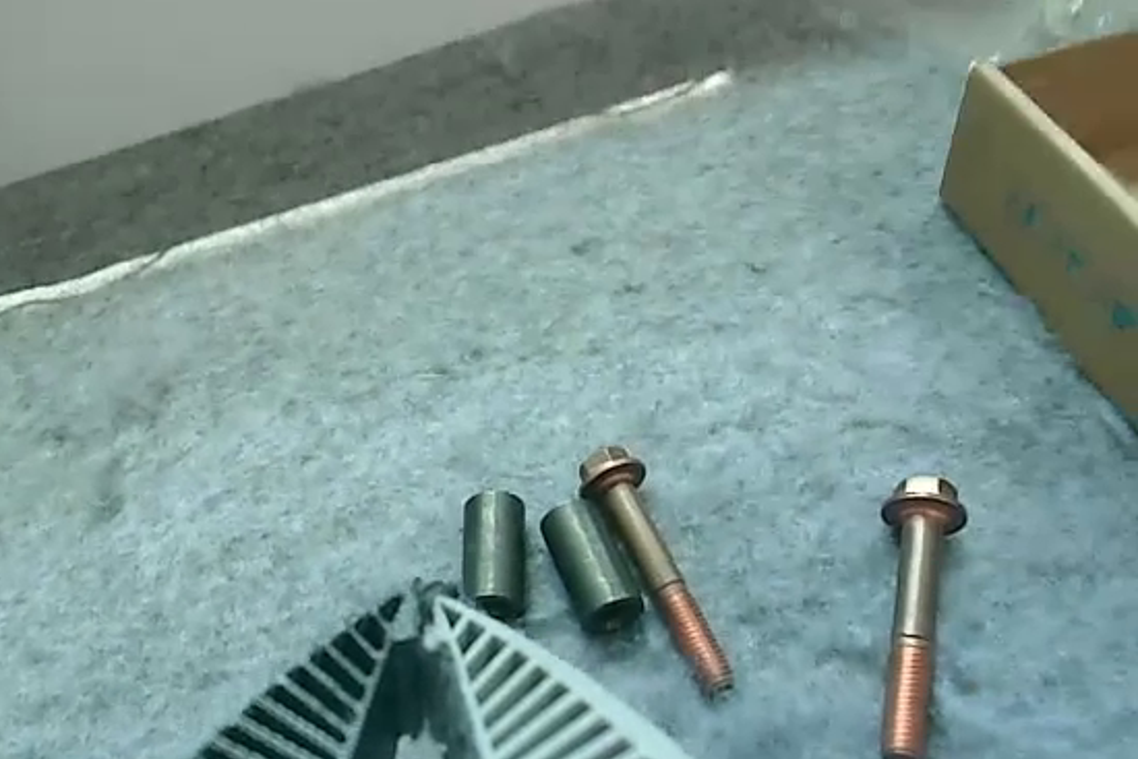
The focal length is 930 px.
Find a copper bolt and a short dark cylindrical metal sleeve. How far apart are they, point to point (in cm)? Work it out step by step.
Copper bolt: pixel (611, 472), depth: about 26.4 cm
Short dark cylindrical metal sleeve: pixel (596, 575), depth: about 24.4 cm
Difference across the image: about 2.8 cm
Depth difference = 26.4 - 24.4 = 2.0 cm
Total distance = sqrt(difference across the image^2 + depth difference^2) = sqrt(2.8^2 + 2.0^2) = 3.4 cm
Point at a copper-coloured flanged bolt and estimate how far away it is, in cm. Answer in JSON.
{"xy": [923, 507], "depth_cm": 24.2}
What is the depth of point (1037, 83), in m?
0.30
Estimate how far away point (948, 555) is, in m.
0.25
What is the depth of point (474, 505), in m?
0.27
